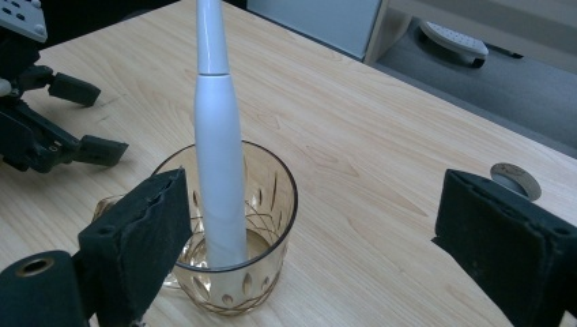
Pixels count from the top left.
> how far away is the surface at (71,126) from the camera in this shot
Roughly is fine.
30 cm.
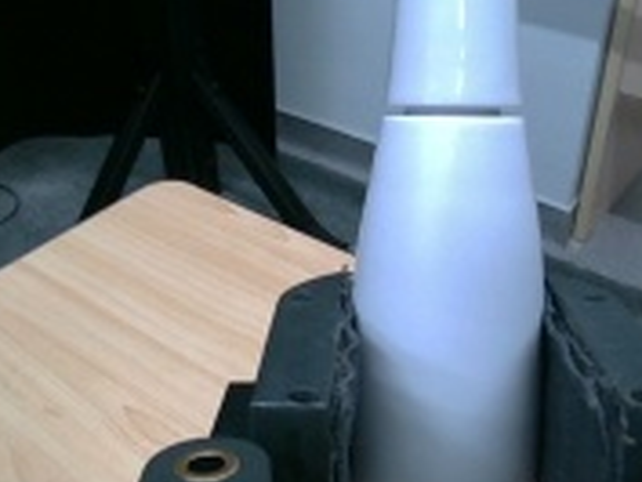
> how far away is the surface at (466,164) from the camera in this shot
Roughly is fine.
9 cm.
